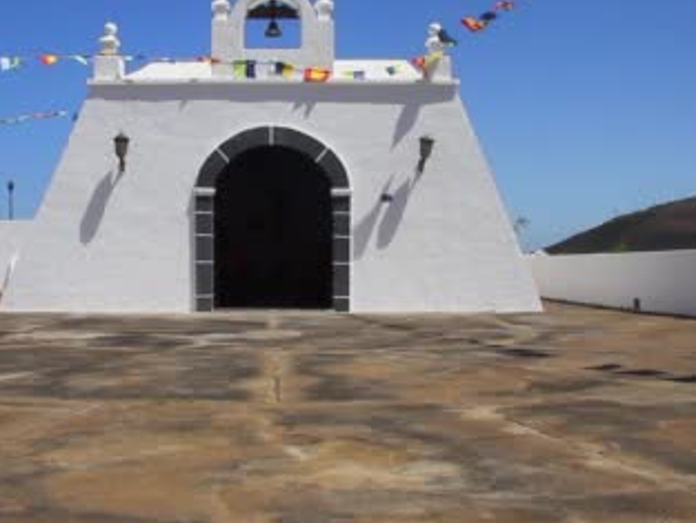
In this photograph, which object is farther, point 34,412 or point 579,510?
point 34,412

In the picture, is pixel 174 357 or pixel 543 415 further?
pixel 174 357

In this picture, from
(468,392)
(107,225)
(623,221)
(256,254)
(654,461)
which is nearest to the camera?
(654,461)

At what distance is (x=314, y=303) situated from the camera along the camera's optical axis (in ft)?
60.5

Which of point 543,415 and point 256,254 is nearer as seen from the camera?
point 543,415

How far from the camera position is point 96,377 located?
742cm

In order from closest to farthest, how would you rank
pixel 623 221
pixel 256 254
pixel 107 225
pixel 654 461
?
pixel 654 461, pixel 107 225, pixel 256 254, pixel 623 221

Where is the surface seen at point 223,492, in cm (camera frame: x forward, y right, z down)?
(394, -53, 98)

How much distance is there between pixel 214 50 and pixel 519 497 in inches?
545

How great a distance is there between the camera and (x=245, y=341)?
10572 millimetres

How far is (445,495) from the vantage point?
13.0 ft

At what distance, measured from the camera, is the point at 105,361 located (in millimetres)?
8461

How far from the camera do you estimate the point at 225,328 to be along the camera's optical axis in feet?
40.7

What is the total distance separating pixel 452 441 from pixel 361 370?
2.98 metres

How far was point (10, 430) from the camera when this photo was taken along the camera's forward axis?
17.0 feet

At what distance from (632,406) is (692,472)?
1853mm

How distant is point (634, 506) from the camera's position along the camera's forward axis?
3.81m

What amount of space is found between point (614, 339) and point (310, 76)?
7.28 meters

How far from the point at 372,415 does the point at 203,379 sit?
1977 mm

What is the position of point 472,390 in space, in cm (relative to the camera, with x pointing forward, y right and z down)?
(689, 90, 94)

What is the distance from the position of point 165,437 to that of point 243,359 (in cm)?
370

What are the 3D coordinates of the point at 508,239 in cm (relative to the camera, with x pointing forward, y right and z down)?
(1610, 269, -38)

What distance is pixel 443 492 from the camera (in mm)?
4007
